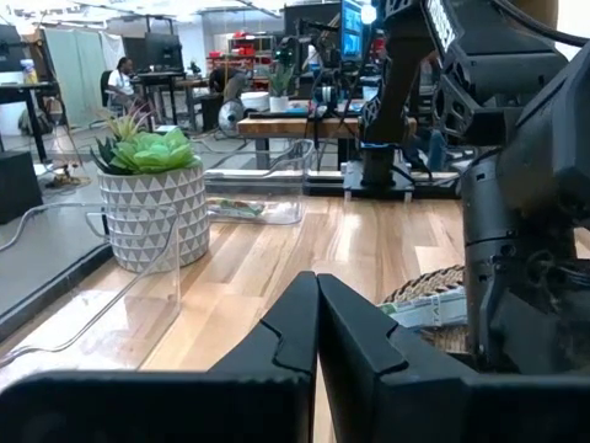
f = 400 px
From the viewpoint of this photo, pixel (59,19) is 448.9 cm away.
The actual distance between pixel (184,283) and pixel (344,337) is close to 43.1 cm.
The distance from the camera to pixel (221,64) exceeds that to pixel (296,334) by 493.7 cm.
The distance from the camera to pixel (203,199) is 52.5 cm.
The additional distance from the camera to pixel (255,181), beyond pixel (344,337), is 75.0 cm.
